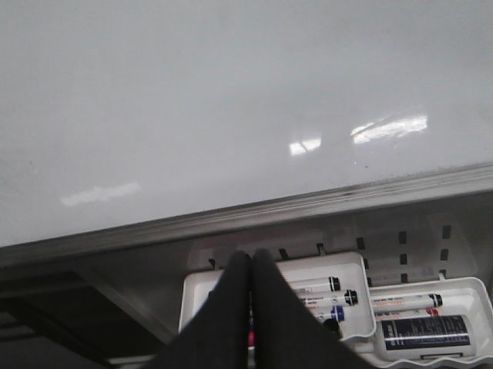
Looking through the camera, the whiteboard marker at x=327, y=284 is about 39 cm away.
